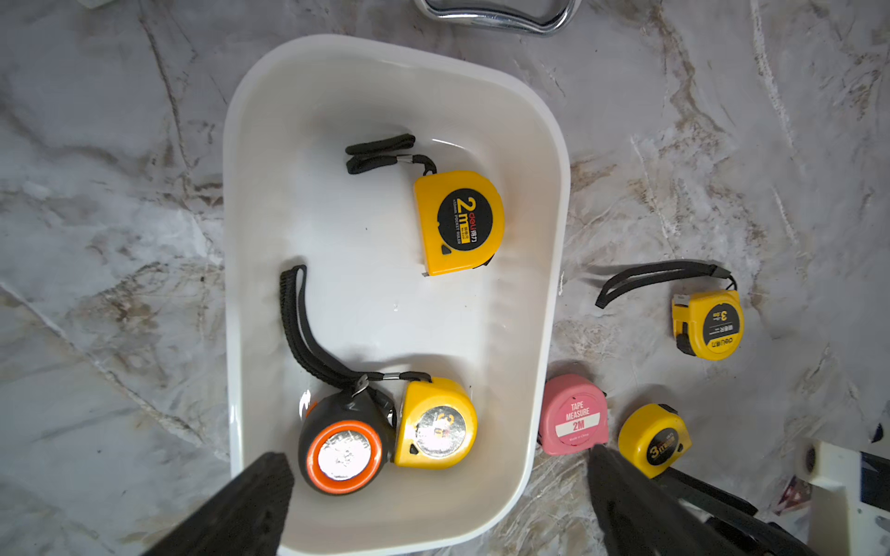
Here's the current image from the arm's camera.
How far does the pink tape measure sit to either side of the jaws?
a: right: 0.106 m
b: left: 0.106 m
a
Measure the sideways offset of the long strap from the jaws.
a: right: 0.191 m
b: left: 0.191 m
a
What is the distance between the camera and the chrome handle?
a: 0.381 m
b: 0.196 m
b
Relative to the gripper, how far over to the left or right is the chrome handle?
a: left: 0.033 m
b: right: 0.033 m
b
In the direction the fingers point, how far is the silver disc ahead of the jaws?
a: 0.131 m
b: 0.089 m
b
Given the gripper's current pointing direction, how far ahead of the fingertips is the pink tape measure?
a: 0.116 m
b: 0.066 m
a
